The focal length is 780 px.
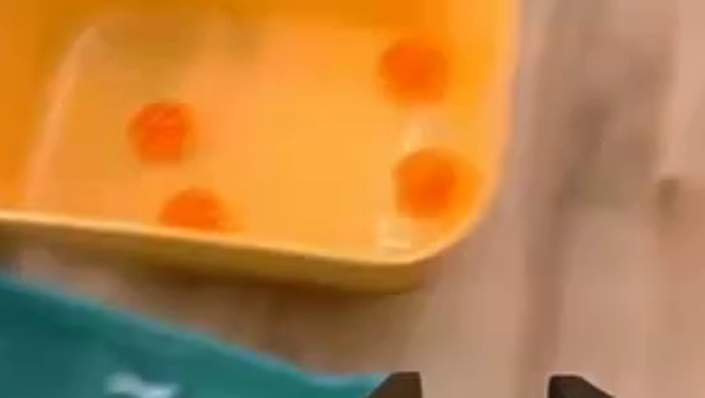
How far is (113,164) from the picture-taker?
0.338 m

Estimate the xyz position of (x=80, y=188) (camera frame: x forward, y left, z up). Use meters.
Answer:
(0.333, 0.112, 0.004)

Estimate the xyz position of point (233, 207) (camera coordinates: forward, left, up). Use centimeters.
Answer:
(32.7, 4.8, -0.4)

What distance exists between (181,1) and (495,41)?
0.152 meters

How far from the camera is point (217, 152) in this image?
33.8 centimetres

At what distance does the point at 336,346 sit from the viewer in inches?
12.04

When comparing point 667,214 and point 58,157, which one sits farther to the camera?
point 58,157

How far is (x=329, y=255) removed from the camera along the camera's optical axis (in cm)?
23.6

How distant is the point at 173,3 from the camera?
0.356 meters

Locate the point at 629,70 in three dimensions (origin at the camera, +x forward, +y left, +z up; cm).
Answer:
(34.6, -12.4, 5.7)

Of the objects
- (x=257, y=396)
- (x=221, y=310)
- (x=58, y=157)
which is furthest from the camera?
(x=58, y=157)

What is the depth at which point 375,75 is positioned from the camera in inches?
13.66

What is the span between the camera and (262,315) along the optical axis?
313 mm

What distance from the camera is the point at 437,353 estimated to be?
30.2cm

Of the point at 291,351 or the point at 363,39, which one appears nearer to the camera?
the point at 291,351

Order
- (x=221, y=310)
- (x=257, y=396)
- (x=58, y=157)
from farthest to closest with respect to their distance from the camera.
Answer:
(x=58, y=157)
(x=221, y=310)
(x=257, y=396)

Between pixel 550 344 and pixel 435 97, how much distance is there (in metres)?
0.116

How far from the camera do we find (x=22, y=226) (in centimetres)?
25.7

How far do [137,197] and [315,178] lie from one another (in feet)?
0.241

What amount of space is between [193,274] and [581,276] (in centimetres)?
15.8

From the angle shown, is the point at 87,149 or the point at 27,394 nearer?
the point at 27,394

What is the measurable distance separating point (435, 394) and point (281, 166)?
11.5 centimetres

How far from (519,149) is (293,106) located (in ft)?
0.325
